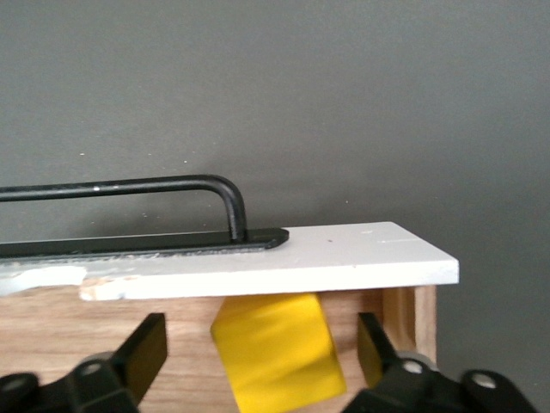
Can you tell how far the point at [118, 201] is from the camera?
About 0.299 m
Between the point at [304, 212] and the yellow block near [276, 353], which is nearer the lens?
The yellow block near [276, 353]
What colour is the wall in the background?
The wall is grey.
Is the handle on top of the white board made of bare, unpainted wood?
No, the handle is black.
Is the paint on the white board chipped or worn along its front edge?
Yes, some of the white paint has worn away at the front edge.
